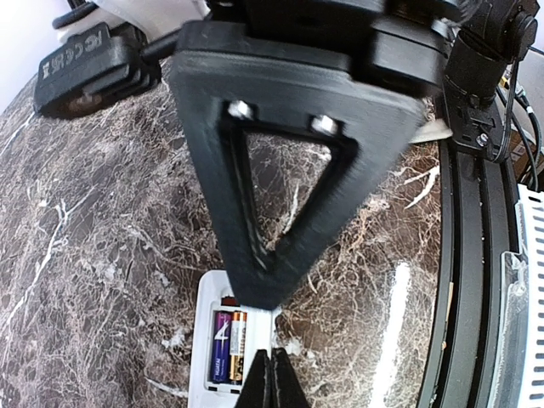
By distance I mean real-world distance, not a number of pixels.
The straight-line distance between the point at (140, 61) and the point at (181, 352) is 6.9 inches.
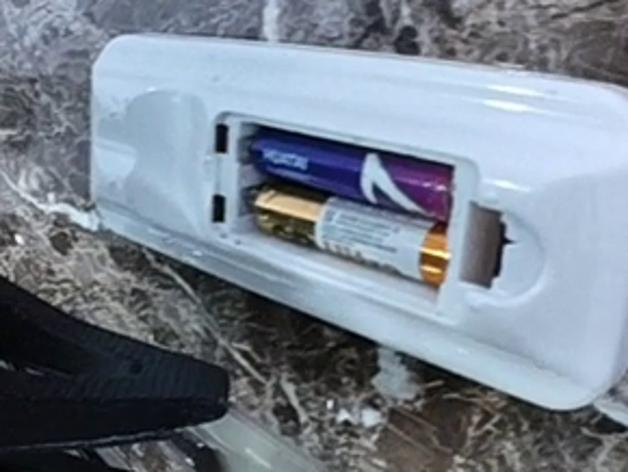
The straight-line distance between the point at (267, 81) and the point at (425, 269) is 1.7 inches.
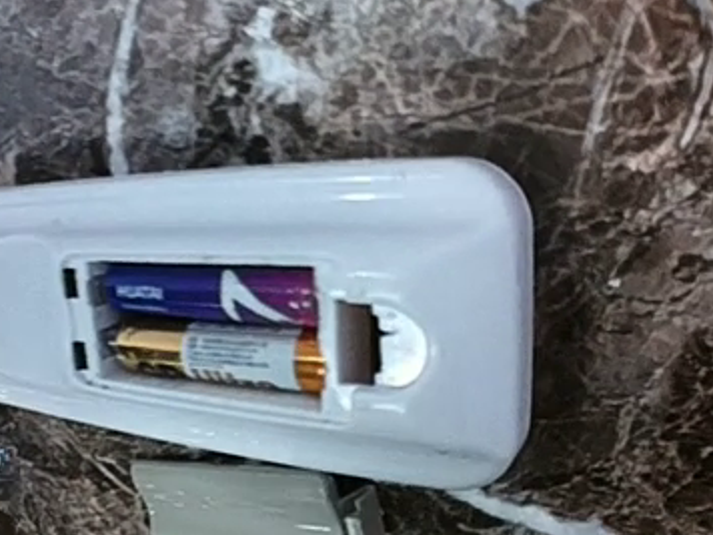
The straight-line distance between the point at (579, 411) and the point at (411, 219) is 1.7 inches.
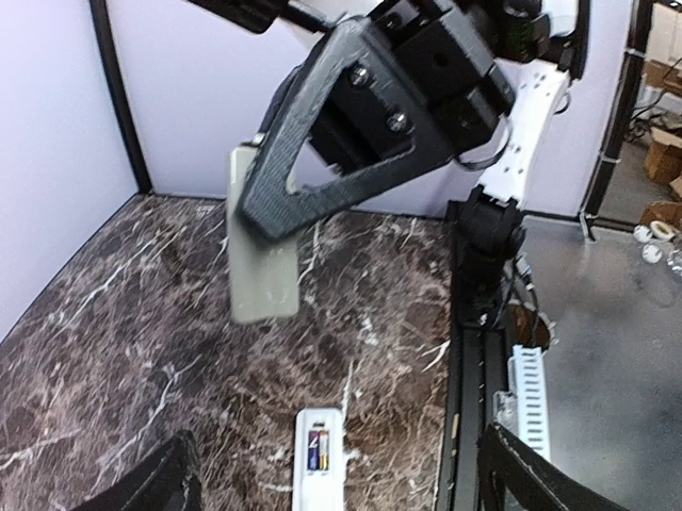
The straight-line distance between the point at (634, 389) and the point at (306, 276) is 20.1 inches.
